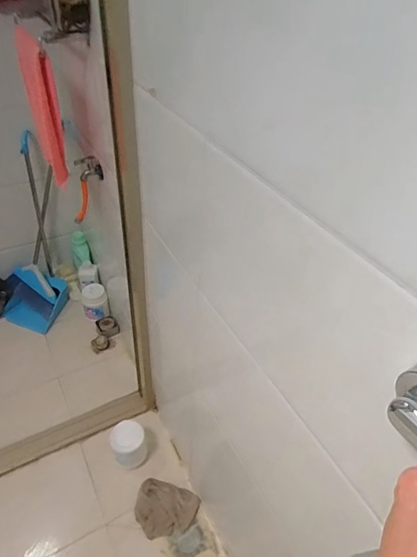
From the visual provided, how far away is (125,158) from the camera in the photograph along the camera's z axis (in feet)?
2.971

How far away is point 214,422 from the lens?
1.293 m

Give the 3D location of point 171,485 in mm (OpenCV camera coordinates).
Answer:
(-115, 638, 1230)

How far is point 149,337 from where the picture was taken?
1.230m

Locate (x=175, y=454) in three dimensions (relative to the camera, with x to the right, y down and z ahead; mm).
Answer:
(-111, 594, 1350)

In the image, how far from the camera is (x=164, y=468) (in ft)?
4.312

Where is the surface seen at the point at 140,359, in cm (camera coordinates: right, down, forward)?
(-23.0, 27.3, 134.7)

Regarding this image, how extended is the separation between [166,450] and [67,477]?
324 mm

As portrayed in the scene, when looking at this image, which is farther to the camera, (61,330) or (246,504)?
(61,330)

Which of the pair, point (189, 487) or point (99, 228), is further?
point (99, 228)

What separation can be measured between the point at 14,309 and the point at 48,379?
0.386 m

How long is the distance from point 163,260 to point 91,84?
1.646 ft

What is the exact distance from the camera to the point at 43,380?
1555 millimetres

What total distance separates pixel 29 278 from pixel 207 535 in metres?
1.248

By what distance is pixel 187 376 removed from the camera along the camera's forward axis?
132.8 centimetres

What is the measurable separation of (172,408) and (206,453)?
195mm

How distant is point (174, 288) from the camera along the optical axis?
1.108m

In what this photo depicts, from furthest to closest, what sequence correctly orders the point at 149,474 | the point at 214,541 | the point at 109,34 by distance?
the point at 149,474 > the point at 214,541 > the point at 109,34

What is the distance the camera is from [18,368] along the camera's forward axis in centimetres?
158.3

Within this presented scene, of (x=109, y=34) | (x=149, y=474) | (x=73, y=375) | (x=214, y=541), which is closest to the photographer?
(x=109, y=34)

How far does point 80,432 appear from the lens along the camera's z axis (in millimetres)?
1384

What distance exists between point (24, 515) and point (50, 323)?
772mm

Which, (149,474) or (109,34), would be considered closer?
(109,34)
